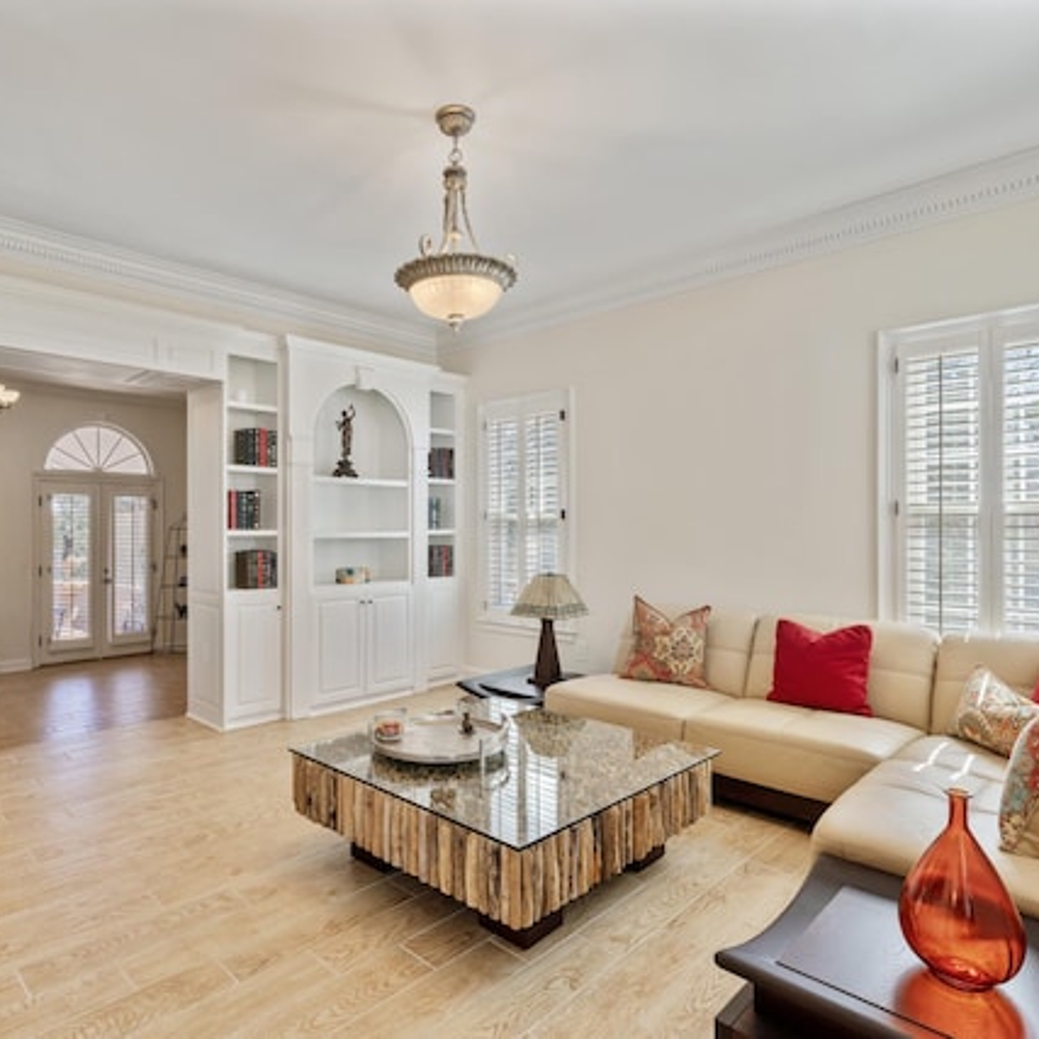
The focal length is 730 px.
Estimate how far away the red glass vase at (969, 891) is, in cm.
137.0
